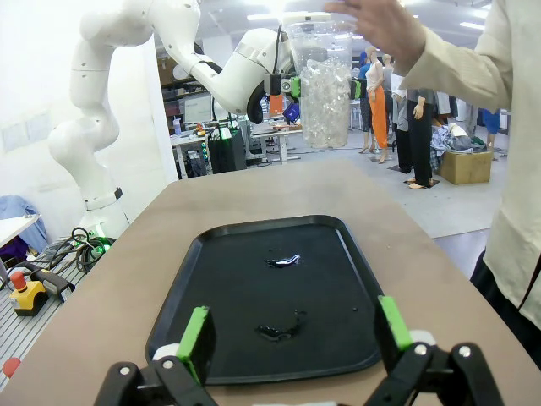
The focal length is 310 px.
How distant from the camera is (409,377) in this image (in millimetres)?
75

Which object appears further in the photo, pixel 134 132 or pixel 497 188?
pixel 497 188

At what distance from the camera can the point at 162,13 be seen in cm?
54.2

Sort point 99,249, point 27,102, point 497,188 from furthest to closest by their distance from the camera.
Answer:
point 497,188
point 27,102
point 99,249

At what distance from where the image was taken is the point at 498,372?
0.184 m

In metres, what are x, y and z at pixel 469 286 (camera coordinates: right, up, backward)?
(0.238, -0.086, -0.297)

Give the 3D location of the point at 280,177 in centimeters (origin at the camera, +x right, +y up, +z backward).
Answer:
(4.2, 9.6, -83.0)

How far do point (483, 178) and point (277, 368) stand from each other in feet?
11.851

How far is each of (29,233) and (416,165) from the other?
365.8cm

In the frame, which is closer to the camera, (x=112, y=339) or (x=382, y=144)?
(x=112, y=339)

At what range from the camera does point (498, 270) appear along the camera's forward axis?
387 millimetres

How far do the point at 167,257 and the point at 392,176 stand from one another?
3.432 m

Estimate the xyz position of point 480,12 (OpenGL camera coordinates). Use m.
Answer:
(3.757, 3.489, -3.530)

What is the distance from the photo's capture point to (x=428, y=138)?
283.9 centimetres

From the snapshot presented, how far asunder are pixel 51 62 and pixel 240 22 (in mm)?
3761

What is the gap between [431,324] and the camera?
263 mm

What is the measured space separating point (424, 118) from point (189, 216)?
2933 mm

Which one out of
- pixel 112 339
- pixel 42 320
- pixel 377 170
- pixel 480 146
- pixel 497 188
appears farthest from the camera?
pixel 377 170

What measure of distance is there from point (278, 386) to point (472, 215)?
268.1 cm

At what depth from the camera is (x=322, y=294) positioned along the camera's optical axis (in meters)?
0.345

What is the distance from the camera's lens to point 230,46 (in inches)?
197.91

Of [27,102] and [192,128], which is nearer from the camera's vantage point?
[27,102]

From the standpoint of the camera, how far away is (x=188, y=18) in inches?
21.96
